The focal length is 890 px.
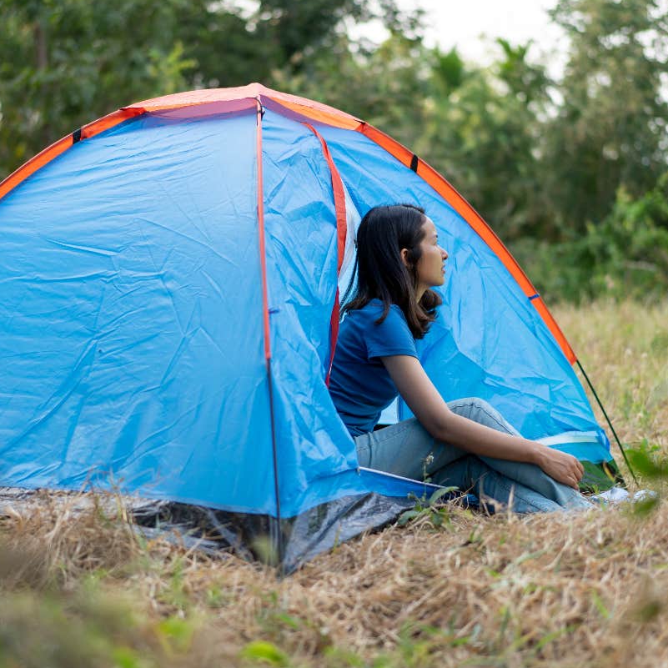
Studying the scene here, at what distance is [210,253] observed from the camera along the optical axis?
8.64 ft

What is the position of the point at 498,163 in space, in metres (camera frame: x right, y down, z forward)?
(2.58, -2.68, 13.97)

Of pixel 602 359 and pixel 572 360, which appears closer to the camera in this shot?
pixel 572 360

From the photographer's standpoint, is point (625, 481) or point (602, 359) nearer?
point (625, 481)

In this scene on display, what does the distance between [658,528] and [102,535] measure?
1.39m

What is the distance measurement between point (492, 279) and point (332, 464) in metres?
1.35

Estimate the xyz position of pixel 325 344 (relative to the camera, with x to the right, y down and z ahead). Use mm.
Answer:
(-25, 33, 2680)

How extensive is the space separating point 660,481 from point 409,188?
2.52m

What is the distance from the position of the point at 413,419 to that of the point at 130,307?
0.92m

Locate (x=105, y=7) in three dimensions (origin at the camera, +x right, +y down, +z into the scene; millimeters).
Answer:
(-2169, -3103, 8399)

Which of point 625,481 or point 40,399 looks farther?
point 625,481

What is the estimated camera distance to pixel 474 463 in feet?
8.87

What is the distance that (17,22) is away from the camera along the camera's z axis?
8121 millimetres

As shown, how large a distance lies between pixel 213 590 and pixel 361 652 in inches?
15.4

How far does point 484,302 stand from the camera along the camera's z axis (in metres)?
3.42

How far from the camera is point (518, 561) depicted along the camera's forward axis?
6.82 feet

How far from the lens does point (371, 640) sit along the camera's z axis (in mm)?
1901

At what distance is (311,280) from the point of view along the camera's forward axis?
2.69 m

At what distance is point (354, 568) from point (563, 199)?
1043cm

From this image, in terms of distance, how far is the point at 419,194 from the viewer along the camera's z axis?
11.3 ft

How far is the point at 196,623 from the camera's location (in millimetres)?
1733

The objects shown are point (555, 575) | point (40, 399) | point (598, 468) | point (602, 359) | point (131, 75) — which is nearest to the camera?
point (555, 575)

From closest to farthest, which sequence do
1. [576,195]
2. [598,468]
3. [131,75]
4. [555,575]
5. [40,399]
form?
[555,575] < [40,399] < [598,468] < [131,75] < [576,195]
